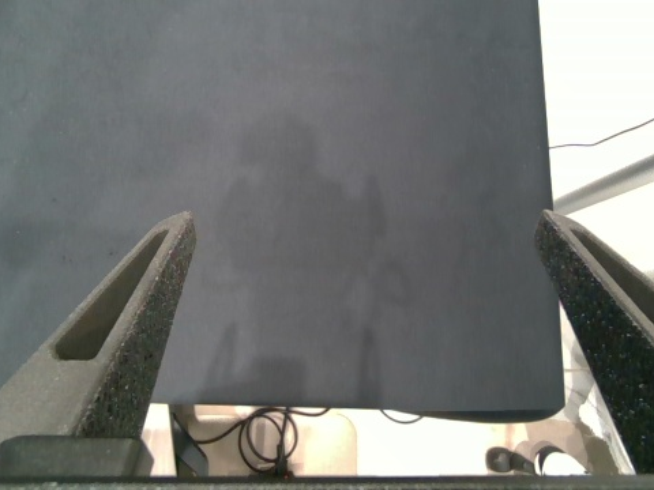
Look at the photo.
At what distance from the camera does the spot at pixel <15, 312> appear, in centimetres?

Roughly 30.6 cm.

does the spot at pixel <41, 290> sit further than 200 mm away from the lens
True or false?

True

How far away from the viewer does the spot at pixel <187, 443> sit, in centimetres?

Estimated at 93.6 cm.

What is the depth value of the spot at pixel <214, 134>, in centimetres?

It's roughly 35.4 cm from the lens.

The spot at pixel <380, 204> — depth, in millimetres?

Approximately 366 mm.

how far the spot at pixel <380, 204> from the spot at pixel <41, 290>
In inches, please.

I'd say 10.3 in.

